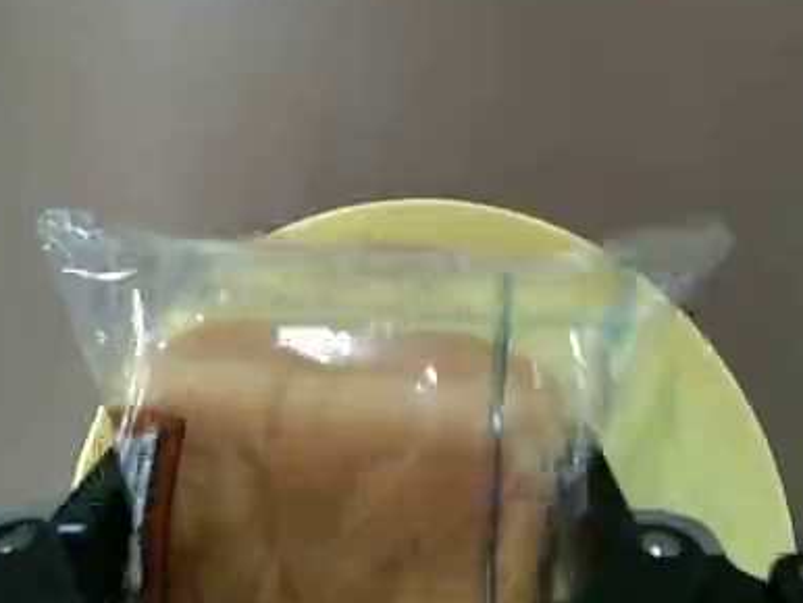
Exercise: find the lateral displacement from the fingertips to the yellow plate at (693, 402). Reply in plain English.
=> The arm's lateral step to align the jaws with the yellow plate at (693, 402) is 83 millimetres right.
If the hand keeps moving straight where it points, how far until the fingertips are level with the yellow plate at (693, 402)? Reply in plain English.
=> For the fingertips to be even with the yellow plate at (693, 402), the arm must advance 57 millimetres.
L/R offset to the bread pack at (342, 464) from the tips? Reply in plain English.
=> The sideways correction needed to align the end effector with the bread pack at (342, 464) is 2 millimetres left.
